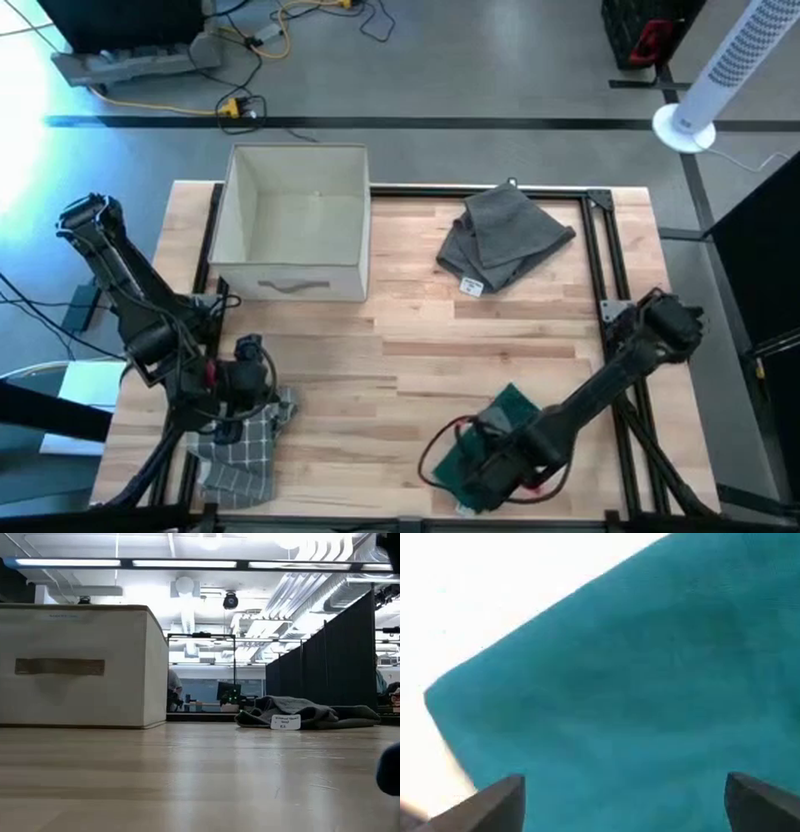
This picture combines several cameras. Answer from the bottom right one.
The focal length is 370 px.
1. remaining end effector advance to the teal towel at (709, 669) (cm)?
4
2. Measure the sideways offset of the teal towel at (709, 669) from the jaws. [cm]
right by 3
